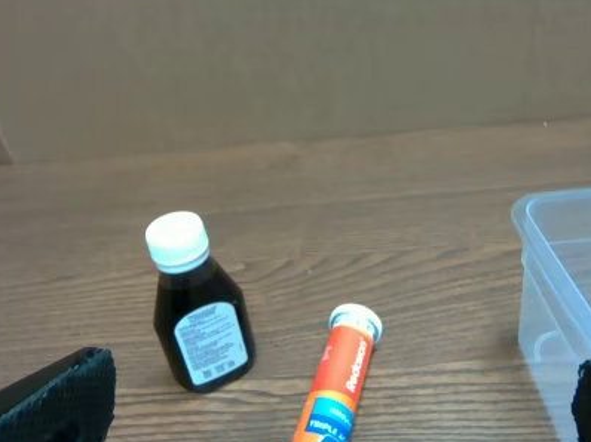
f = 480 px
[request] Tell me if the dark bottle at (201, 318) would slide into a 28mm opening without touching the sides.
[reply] No.
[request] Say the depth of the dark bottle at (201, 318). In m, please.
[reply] 0.267m.
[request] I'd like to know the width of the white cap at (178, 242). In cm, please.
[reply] 2.9cm.
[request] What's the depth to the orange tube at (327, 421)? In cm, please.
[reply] 24.0cm.
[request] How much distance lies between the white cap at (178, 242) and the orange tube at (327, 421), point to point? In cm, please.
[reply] 11.9cm.
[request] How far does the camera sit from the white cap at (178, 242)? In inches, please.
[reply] 9.9in.
